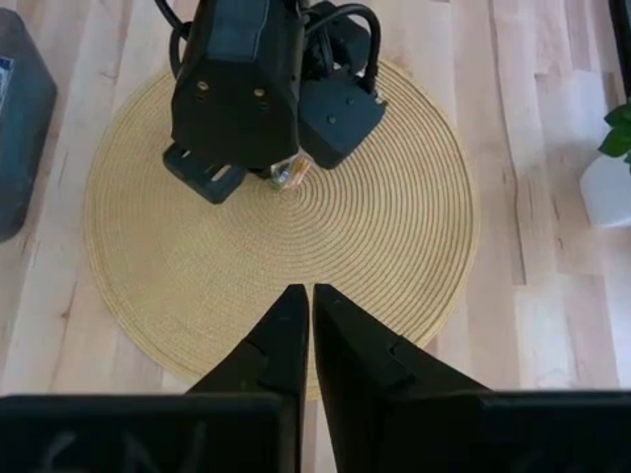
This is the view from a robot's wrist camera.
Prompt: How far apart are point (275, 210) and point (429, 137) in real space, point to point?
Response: 17.2 cm

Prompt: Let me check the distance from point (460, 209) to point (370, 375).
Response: 38.0 cm

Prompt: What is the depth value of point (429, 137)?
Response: 43.7 cm

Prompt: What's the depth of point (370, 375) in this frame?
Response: 6.5 cm

